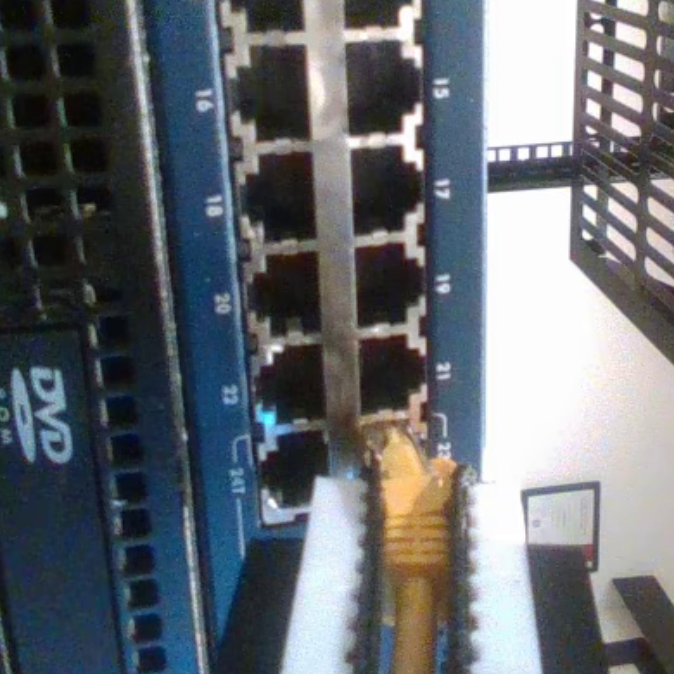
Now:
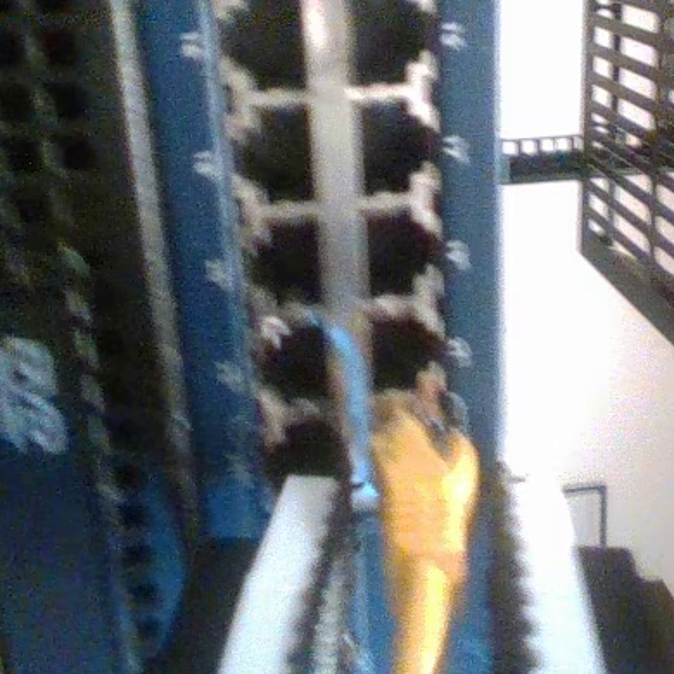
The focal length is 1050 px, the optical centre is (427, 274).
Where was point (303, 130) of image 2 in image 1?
[305, 175]
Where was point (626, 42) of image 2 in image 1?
[618, 57]
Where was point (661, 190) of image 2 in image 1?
[649, 201]
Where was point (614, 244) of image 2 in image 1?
[604, 252]
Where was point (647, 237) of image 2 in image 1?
[635, 246]
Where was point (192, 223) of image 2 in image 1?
[202, 261]
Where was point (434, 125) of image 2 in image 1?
[425, 169]
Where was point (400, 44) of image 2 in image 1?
[395, 97]
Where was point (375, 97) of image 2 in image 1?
[372, 145]
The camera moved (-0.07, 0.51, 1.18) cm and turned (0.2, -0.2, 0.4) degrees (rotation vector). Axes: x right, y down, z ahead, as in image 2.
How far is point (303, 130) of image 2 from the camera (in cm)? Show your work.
Match in image 1: (305, 175)
Lens distortion: small
Corrected for the turn = (305, 175) rotated by (-0.2, 0.2, -0.4) degrees = (308, 180)
Shift in y = 180 - 130 = 50 px
Pixels from centre = 180 - 274 = -94 px
Depth = (focal length * move down - pixels from centre * move ahead) / shift = (1050 * 0.51 - (-94) * 1.18) / 50 = (535.5 - (-110.92)) / 50 = 646.42 / 50 = 12.9 cm
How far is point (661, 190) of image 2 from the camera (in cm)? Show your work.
Match in image 1: (649, 201)
Lens distortion: small
Corrected for the turn = (649, 201) rotated by (-0.2, 0.2, -0.4) degrees = (652, 203)
Shift in y = 203 - 190 = 13 px
Pixels from centre = 203 - 274 = -71 px
Depth = (focal length * move down - pixels from centre * move ahead) / shift = (1050 * 0.51 - (-71) * 1.18) / 13 = (535.5 - (-83.78)) / 13 = 619.28 / 13 = 47.6 cm
